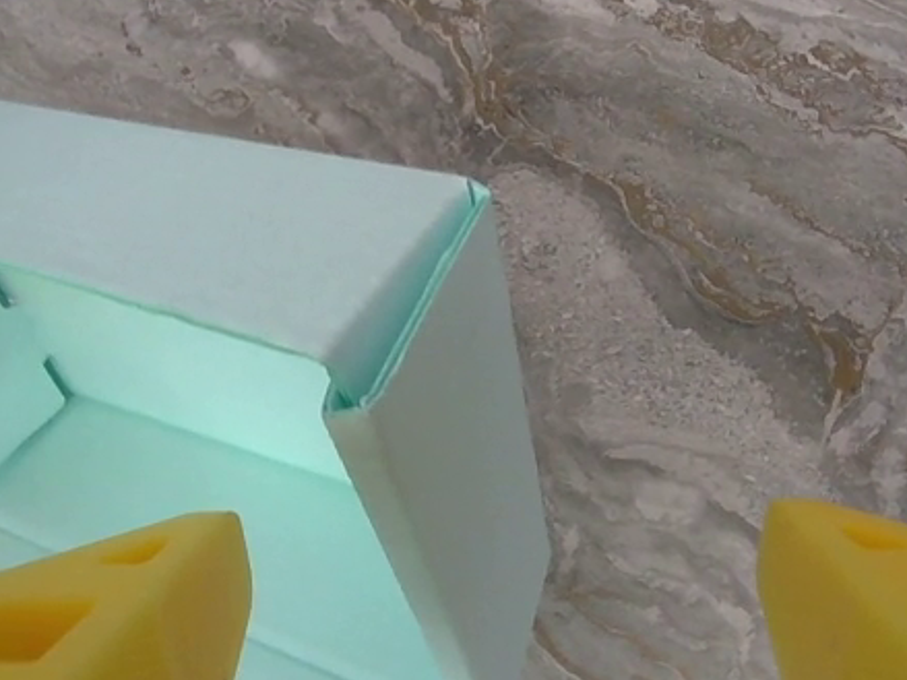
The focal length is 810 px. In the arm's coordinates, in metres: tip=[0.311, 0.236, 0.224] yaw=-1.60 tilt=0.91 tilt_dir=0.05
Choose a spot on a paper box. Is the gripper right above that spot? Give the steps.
Paper box: pixel (265, 331)
Where the gripper would land: (568, 609)
Error right in the image ≈ -0.026 m
Error up in the image ≈ 0.023 m
Image right, in the arm's axes = (cos(yaw), sin(yaw)) = (cos(-1.60), sin(-1.60)) = (-0.029, -1.000)
Image up, in the arm's axes = (-sin(yaw), cos(yaw)) = (1.000, -0.029)
Move = error right · image right + error up · image up = -0.026 · (-0.029, -1.000) + 0.023 · (1.000, -0.029) = (0.024, 0.025) m
Target = tip + move = (0.311, 0.236) + (0.024, 0.025) = (0.335, 0.261) m
Length of the move = √(0.024² + 0.025²) = 0.035 m
Lined up (within 0.02 m)? 0.035 ≥ 0.02, so no
